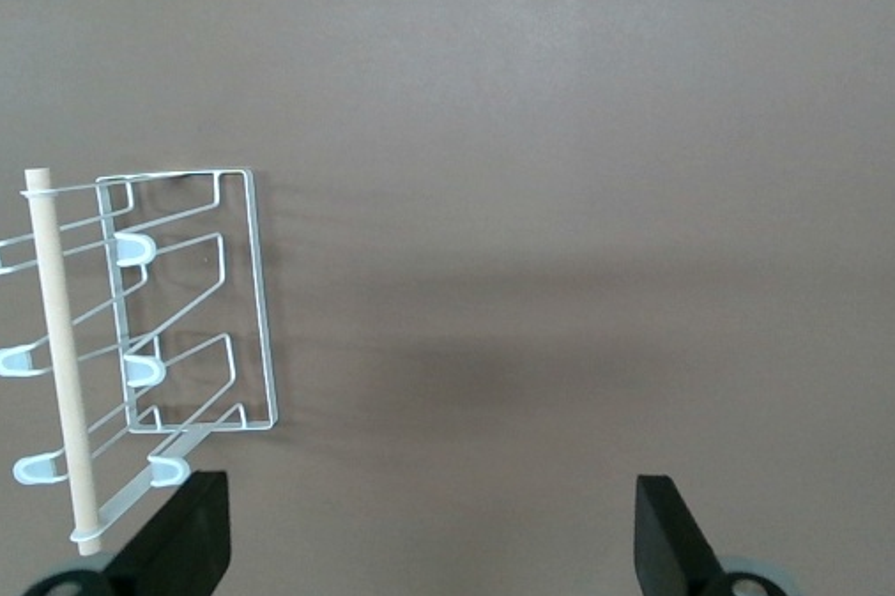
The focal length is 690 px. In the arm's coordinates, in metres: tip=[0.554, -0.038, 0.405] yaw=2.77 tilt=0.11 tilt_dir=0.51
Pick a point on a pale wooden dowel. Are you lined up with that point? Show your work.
Pale wooden dowel: pixel (43, 209)
Spot straight below the gripper: (503, 214)
Gap right in the image ≈ -0.270 m
Gap up in the image ≈ 0.033 m
Image right, in the arm's axes = (cos(yaw), sin(yaw)) = (cos(2.77), sin(2.77)) = (-0.932, 0.363)
Image up, in the arm's axes = (-sin(yaw), cos(yaw)) = (-0.363, -0.932)
Move = gap right × image right + gap up × image up = -0.270 × (-0.932, 0.363) + 0.033 × (-0.363, -0.932) = (0.240, -0.129) m
Goal = tip + move = (0.554, -0.038) + (0.240, -0.129) = (0.794, -0.167) m
Distance to move = √(0.240² + (-0.129)²) = 0.272 m
Lined up (within 0.02 m)? 0.272 ≥ 0.02, so no
